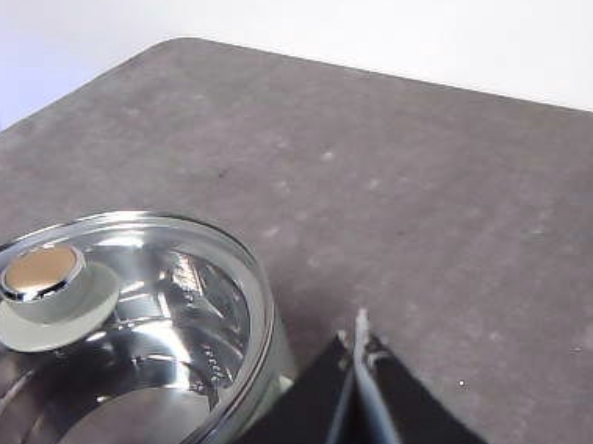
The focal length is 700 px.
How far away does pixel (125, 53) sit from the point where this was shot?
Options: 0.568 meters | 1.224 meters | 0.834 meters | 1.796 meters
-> 1.224 meters
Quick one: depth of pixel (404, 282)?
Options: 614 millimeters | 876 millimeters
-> 614 millimeters
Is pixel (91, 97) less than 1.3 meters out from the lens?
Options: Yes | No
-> Yes
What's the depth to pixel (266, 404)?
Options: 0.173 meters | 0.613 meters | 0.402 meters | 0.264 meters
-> 0.402 meters
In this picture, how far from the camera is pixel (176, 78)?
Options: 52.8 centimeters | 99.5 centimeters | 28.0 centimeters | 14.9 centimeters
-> 99.5 centimeters
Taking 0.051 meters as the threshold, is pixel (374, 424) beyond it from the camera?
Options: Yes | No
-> Yes
